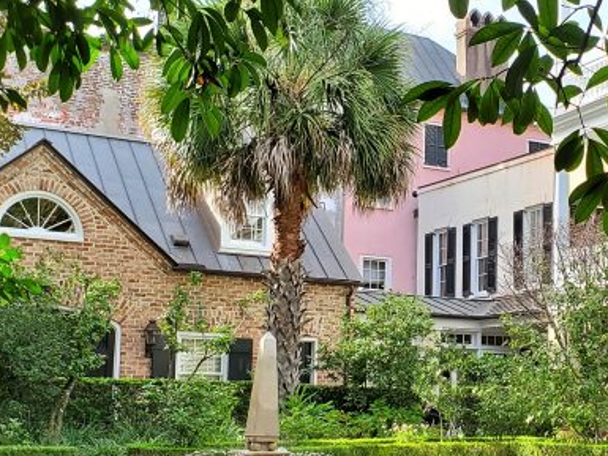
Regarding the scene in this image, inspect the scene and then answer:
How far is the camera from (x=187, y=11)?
432cm

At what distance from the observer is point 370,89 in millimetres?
20339

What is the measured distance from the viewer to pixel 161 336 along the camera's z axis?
23602 mm

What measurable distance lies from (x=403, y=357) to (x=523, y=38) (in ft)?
68.5

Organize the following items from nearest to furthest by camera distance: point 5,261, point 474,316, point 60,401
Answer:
point 5,261 < point 60,401 < point 474,316

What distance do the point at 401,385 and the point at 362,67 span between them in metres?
6.21

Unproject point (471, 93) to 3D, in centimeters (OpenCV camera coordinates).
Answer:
(36, -29, 261)

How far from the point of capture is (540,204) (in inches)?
1155

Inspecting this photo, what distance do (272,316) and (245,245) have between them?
195 inches

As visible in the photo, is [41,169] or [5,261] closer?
[5,261]

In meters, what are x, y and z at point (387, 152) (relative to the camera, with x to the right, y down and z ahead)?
(1.43, -1.29, 20.57)

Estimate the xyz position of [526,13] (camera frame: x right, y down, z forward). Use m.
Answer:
(0.41, -0.40, 2.20)

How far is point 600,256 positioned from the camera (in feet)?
63.5

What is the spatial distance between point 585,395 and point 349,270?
895 centimetres

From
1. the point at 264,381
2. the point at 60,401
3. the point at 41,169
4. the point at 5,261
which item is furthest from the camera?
the point at 41,169

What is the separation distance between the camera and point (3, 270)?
14.8 feet

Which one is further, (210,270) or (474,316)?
(474,316)

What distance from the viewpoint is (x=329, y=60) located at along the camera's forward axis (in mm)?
20257

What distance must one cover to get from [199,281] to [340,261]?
4708mm

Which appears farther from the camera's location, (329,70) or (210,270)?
(210,270)

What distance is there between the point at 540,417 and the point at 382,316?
5285mm

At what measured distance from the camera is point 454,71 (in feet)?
128

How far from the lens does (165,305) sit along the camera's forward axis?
953 inches
